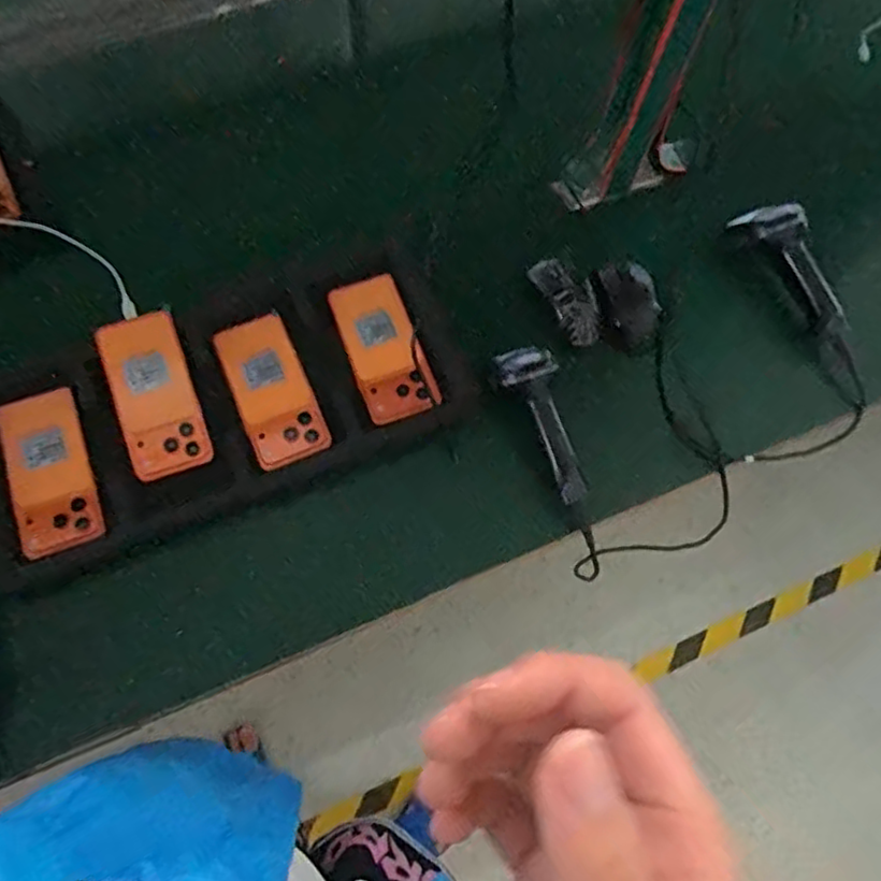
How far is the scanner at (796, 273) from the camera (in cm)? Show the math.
Edges: (744, 212), (845, 327)
Real size parallel to the image plane ≈ 17.2 cm
Size in pixels = √((845 - 744)² + (327 - 212)²) = 153 px
Focal length ≈ 700 px
Distance = focal length × real size / size in pixels = 700 × 17.2 / 153 = 78.7 cm
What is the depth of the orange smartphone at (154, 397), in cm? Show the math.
Edges: (130, 319), (177, 473)
Real size parallel to the image plane ≈ 16.7 cm
Size in pixels = √((177 - 130)² + (473 - 319)²) = 161 px
Distance = focal length × real size / size in pixels = 700 × 16.7 / 161 = 72.6 cm
